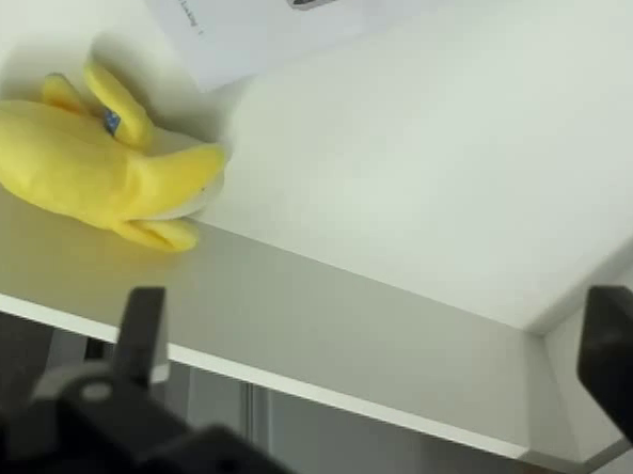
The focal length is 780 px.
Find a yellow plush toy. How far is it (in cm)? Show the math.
Pixel: (117, 173)
Edges: (72, 217), (126, 90)
Size in the image = √((126 − 72)² + (217 − 90)²) = 138 px
Real size ≈ 7.0 cm
Depth = focal length × real size ÷ size in the image = 780 × 7.0 ÷ 138 = 39.6 cm
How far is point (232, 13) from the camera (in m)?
0.371
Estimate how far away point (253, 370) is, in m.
0.407
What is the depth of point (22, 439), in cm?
11.3
